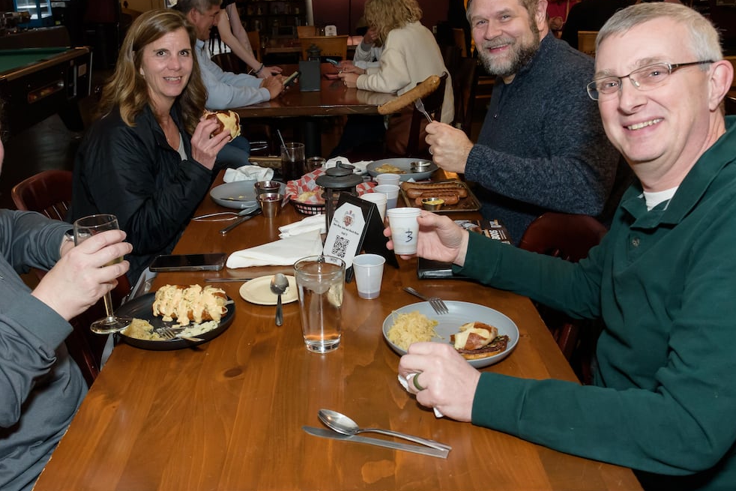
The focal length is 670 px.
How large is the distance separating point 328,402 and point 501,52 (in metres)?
1.71

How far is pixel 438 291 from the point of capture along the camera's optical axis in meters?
1.66

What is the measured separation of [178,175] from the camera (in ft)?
7.45

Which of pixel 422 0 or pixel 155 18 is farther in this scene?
pixel 422 0

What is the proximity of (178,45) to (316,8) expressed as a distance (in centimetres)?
932

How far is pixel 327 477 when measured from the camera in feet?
3.42

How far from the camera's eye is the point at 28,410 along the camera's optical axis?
1348 mm

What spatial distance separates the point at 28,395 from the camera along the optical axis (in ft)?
4.21

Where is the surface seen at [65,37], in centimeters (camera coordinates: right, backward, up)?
(-456, -966, 312)

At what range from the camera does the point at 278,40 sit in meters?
9.28

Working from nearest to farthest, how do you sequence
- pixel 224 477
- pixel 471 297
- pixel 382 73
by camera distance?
pixel 224 477
pixel 471 297
pixel 382 73

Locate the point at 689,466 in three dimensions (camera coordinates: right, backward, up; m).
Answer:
(0.50, -1.11, -0.34)

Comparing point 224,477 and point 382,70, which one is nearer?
point 224,477

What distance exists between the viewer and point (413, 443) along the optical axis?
113 centimetres

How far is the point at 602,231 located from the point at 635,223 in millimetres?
463

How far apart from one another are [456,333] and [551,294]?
35 centimetres

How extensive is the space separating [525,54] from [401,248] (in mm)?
1145

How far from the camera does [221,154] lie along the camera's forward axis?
376cm

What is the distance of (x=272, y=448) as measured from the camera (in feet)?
3.63

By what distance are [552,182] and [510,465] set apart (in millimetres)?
1290

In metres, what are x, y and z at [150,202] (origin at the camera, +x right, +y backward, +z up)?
(-0.75, -2.26, 0.15)

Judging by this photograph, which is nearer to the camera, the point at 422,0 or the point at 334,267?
the point at 334,267

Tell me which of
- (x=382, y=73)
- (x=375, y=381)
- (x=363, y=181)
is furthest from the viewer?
(x=382, y=73)
